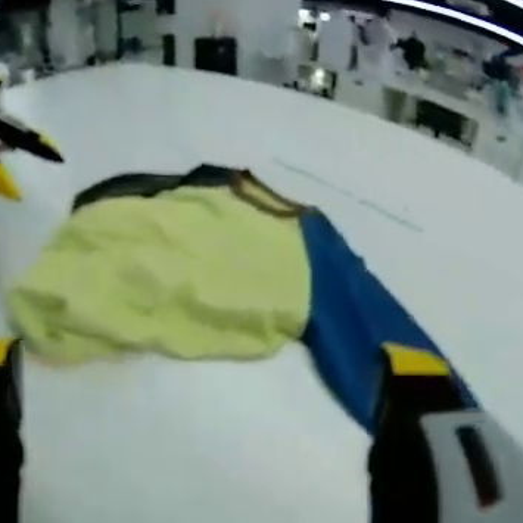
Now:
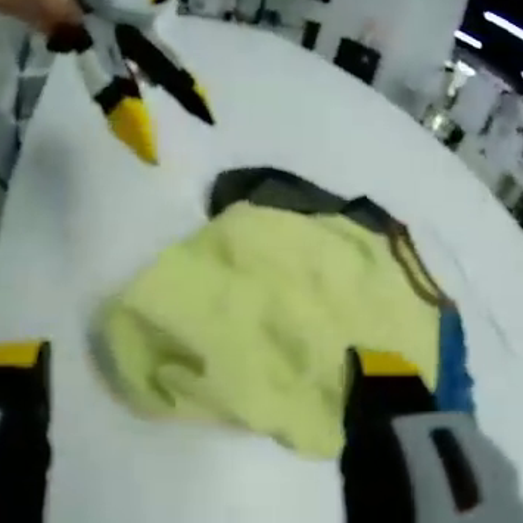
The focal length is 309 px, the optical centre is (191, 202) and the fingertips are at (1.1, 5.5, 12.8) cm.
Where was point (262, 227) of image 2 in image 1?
[105, 216]
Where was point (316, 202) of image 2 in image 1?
[155, 185]
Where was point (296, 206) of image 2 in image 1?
[136, 193]
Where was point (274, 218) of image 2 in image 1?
[113, 207]
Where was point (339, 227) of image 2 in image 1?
[177, 194]
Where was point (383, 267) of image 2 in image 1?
[230, 207]
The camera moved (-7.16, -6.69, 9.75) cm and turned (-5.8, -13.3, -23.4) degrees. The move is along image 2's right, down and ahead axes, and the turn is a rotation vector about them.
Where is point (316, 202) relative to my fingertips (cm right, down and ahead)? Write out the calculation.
Same point in image 1: (155, 185)
Lens distortion: too large to triangulate
Depth by eye ≈ 35.1 cm
Right of the camera ≈ 14.9 cm
Down from the camera ≈ 0.0 cm
From the fingertips = (right, down, depth) − fingertips = (14.9, 0.0, 35.1) − (1.1, 5.5, 12.8) = (13.8, -5.5, 22.3) cm
Would the fingertips close on that exact spot? no
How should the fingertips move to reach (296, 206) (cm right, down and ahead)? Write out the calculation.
Same point in image 1: (136, 193)
Lens distortion: small
Without the rotation = (136, 193) rotated by (5.8, 13.3, 23.4) degrees = (221, 156)
Disparity in x = 221 − 296 = -75 px
Pixels from centre = 221 − 191 = 30 px
Depth = (focal length × move right − pixels from centre × move ahead) / disparity = (309 × (-7.16) − 30 × 9.75) / (-75) = (-2212.44 − 292.5) / (-75) = -2504.94 / (-75) = 33.4 cm
Right of the camera ≈ 11.8 cm
Down from the camera ≈ 0.5 cm
From the fingertips = (right, down, depth) − fingertips = (11.8, 0.5, 33.4) − (1.1, 5.5, 12.8) = (10.7, -5.0, 20.6) cm
Would the fingertips close on that exact spot? no
